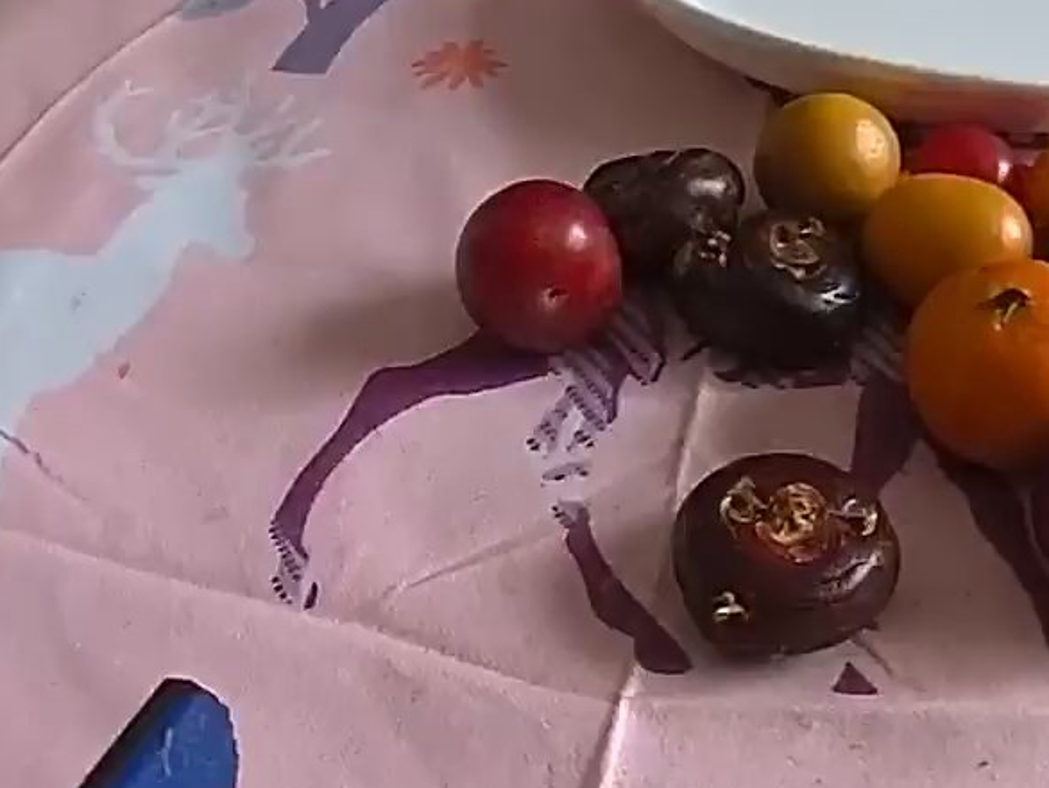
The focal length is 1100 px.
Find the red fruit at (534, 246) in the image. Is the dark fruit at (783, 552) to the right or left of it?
right
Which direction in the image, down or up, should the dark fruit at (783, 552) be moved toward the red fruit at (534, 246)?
up
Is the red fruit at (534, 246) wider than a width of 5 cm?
nope
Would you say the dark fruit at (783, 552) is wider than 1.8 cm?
yep
